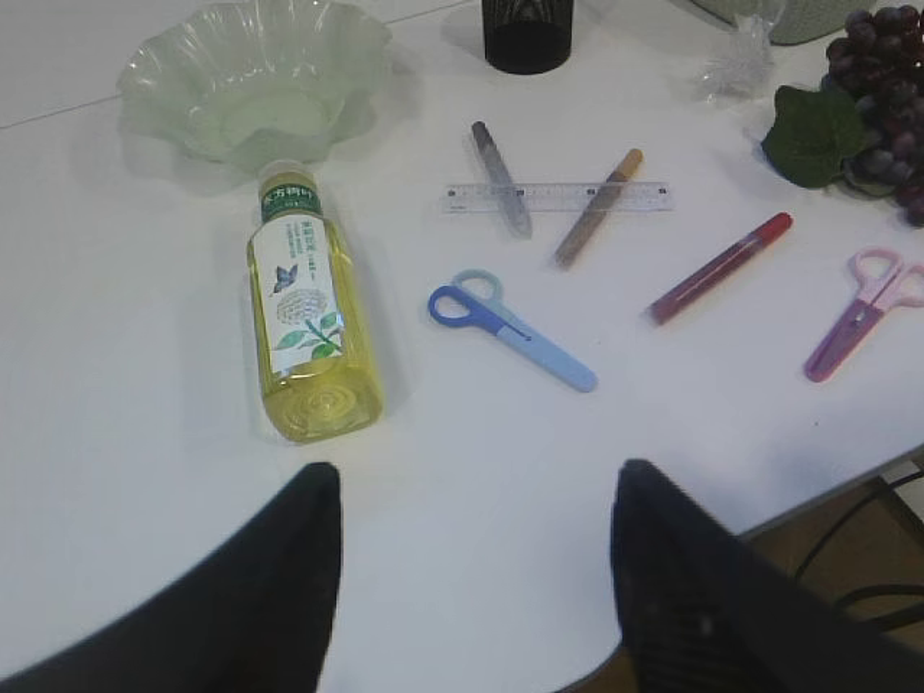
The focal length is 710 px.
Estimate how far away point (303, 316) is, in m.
0.39
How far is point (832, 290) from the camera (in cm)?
45.3
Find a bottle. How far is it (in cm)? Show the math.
Position in the image: (306, 316)
Endpoints: (253, 316), (355, 293)
Apparent size = sqrt((355 - 253)^2 + (316 - 293)^2) = 105 px
Physical size: about 5.9 cm
Depth = focal length * physical size / apparent size = 710 * 5.9 / 105 = 39.9 cm
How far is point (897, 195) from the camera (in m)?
0.50
